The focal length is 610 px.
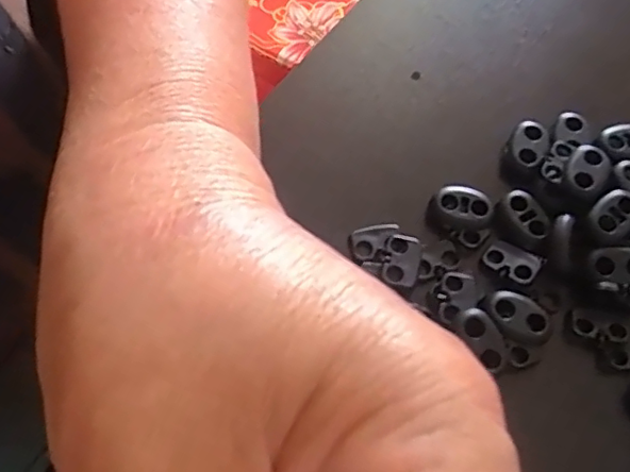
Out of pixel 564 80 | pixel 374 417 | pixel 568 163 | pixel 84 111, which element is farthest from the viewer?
pixel 564 80

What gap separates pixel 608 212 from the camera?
0.660 ft

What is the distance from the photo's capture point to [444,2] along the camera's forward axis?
253 millimetres

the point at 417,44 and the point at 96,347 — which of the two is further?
the point at 417,44

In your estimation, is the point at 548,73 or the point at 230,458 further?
the point at 548,73

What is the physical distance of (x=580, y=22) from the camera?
249 millimetres

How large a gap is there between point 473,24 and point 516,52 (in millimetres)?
21

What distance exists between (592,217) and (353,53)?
10.8cm

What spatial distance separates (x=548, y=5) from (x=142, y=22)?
0.602 feet

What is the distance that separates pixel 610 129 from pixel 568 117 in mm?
16

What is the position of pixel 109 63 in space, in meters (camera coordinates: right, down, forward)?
(-0.045, -0.038, 0.133)

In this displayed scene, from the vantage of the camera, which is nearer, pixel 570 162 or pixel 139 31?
pixel 139 31

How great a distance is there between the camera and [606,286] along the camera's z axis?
0.635ft

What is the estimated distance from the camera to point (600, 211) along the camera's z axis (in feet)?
0.661

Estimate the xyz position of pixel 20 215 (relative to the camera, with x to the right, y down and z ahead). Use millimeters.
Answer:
(-85, -6, 177)

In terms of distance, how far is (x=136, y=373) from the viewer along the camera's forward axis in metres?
0.084

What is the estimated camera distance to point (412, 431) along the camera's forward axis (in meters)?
0.078

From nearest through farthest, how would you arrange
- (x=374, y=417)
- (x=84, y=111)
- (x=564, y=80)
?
(x=374, y=417) < (x=84, y=111) < (x=564, y=80)

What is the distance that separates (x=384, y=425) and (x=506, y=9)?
0.726 feet

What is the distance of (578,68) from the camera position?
237 mm

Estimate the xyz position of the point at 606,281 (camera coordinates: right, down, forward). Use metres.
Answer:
(0.092, 0.014, 0.194)

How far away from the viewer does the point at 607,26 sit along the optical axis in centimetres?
24.6
